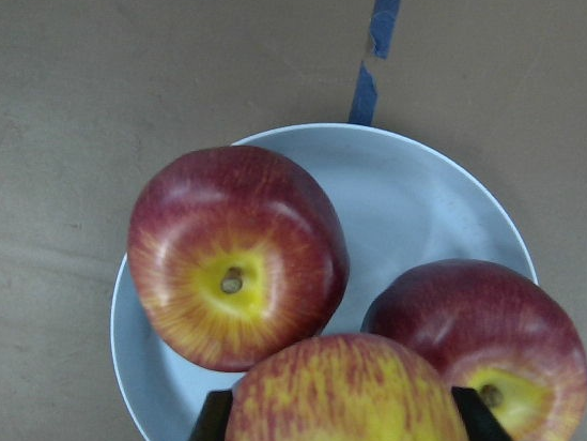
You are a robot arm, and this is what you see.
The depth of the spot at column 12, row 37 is 21.3 cm.
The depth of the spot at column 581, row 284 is 21.8 cm.
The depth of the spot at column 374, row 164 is 20.2 cm.
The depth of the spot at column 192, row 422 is 23.1 cm.
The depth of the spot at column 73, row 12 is 20.9 cm.
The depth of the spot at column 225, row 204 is 14.9 cm.
